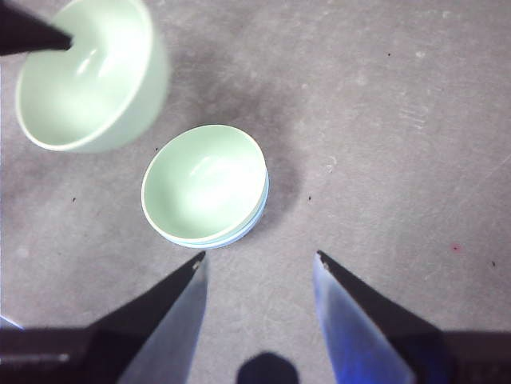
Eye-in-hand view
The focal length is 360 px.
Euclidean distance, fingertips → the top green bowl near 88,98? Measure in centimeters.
Around 31.6 cm
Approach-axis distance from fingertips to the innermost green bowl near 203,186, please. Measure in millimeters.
Around 297 mm
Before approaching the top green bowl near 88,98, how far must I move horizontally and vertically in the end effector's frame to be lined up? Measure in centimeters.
17.5 cm to the left, 2.7 cm up
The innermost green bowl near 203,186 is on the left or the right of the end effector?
Left
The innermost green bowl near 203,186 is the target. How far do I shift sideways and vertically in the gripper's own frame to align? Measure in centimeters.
7.1 cm to the left, 8.1 cm down
